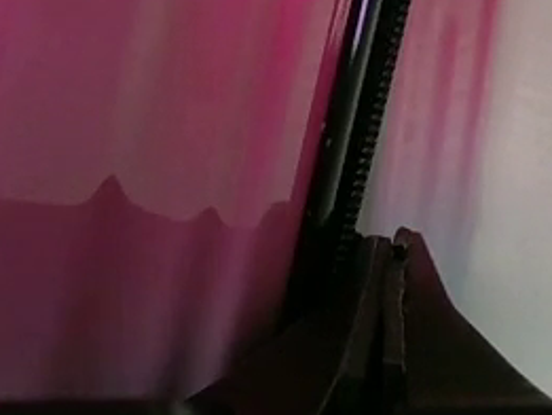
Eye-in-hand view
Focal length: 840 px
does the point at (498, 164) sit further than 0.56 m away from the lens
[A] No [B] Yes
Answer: A
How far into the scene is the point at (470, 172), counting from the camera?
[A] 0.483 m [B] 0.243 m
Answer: B
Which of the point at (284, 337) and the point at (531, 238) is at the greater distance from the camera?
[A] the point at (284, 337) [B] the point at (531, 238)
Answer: B
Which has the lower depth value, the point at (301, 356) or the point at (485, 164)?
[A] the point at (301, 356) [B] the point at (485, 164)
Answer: A
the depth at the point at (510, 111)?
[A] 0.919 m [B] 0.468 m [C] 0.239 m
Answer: C
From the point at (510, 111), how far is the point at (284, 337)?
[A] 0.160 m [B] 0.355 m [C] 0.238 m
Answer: A
